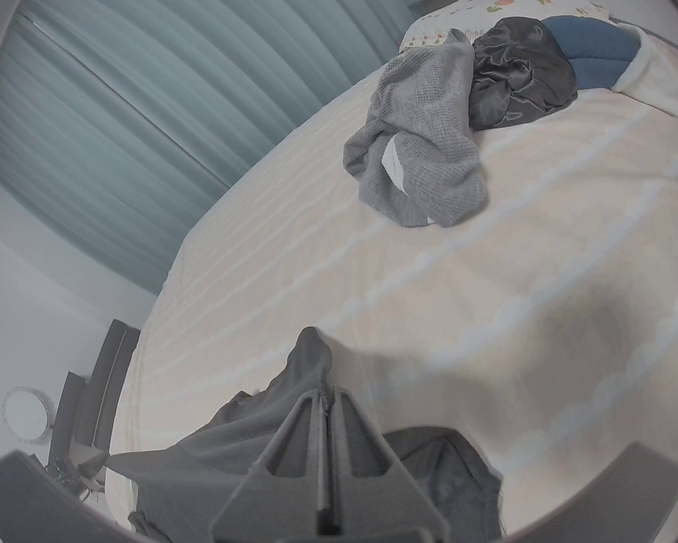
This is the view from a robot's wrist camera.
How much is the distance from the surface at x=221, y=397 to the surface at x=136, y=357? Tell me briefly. About 29.7 in.
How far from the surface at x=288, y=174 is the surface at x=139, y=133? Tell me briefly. Close to 51.4 in.
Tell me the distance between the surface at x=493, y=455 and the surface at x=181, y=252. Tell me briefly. About 52.5 in, straight-line.
